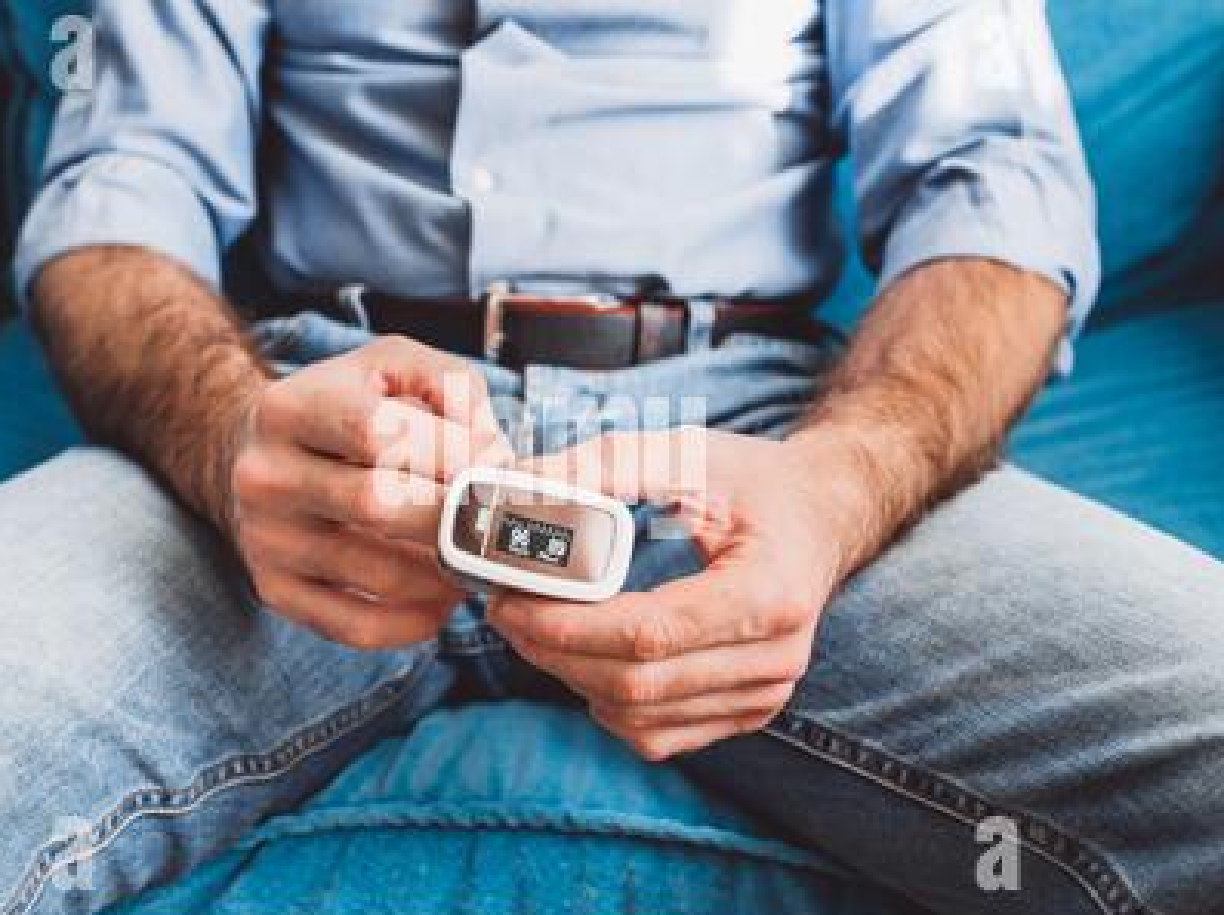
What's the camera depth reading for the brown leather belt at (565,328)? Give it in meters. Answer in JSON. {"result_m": 1.50}
